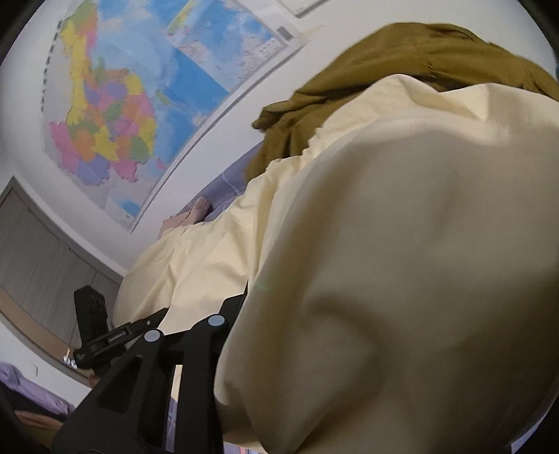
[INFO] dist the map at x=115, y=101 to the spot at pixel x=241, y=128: 32.0 centimetres.
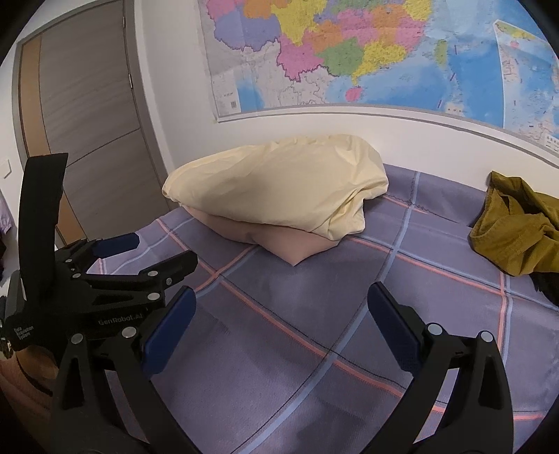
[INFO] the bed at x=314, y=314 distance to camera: 18.5 centimetres.
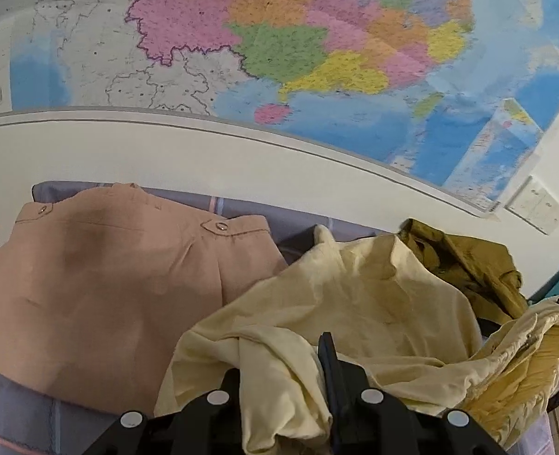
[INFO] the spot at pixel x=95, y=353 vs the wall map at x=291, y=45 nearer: The spot at pixel x=95, y=353.
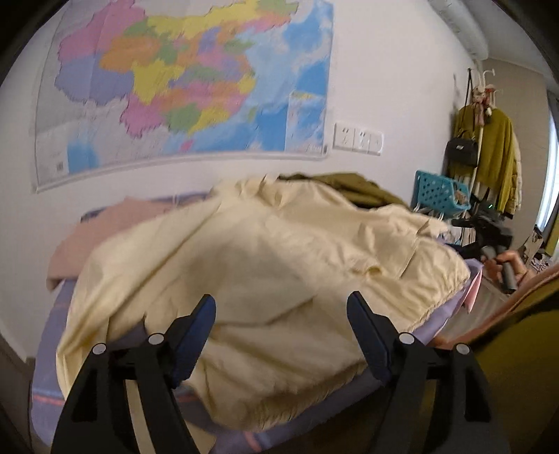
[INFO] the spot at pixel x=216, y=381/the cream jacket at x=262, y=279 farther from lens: The cream jacket at x=262, y=279.
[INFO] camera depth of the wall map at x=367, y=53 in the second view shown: 22.4 centimetres.
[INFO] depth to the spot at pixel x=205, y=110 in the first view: 34.9 centimetres.
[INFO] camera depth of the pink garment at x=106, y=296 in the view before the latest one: 25.4 centimetres.
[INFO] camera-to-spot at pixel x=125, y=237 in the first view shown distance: 83.3 centimetres.
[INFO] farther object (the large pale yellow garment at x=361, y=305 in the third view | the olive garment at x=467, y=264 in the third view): The olive garment.
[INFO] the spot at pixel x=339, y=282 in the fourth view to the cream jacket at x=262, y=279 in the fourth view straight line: 10.8 centimetres.
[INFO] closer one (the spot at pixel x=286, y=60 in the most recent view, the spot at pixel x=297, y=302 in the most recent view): The spot at pixel x=297, y=302 in the most recent view.
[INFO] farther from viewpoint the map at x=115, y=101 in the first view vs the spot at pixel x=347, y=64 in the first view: The map at x=115, y=101 in the first view.
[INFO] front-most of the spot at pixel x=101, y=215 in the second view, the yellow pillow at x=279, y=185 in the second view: The yellow pillow at x=279, y=185 in the second view.
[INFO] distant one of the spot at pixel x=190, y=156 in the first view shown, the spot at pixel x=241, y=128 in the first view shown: The spot at pixel x=190, y=156 in the first view shown.
